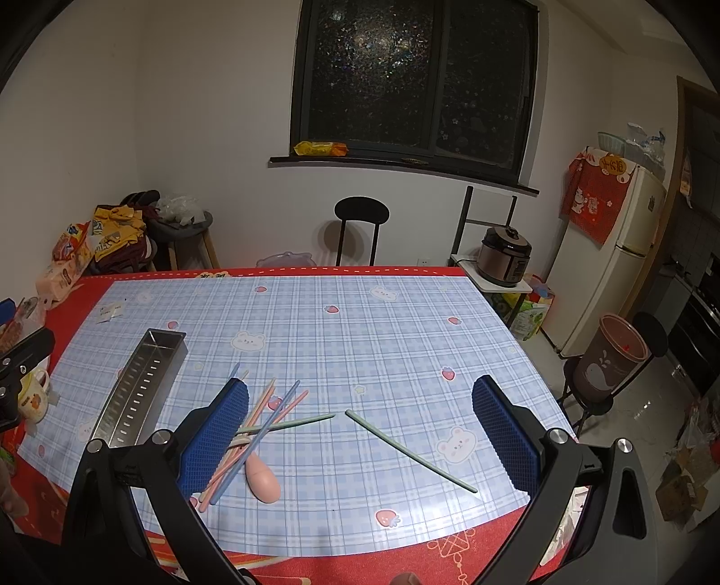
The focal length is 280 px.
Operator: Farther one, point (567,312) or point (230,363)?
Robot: point (567,312)
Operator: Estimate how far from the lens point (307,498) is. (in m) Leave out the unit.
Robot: 0.28
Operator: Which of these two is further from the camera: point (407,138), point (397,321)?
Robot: point (407,138)
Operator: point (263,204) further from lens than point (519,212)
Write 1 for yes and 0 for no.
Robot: 0
